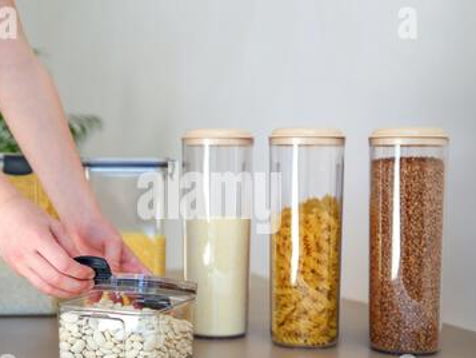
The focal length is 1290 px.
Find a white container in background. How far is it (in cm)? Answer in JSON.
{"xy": [218, 229], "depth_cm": 169.0}
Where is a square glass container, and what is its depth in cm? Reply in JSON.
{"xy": [128, 326], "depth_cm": 146.6}
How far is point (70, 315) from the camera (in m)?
1.503
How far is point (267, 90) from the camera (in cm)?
226.5
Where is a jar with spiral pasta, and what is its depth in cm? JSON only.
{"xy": [307, 235], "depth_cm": 161.2}
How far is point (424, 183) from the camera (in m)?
1.547
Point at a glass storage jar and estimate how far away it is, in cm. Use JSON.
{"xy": [407, 238], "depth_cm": 155.1}
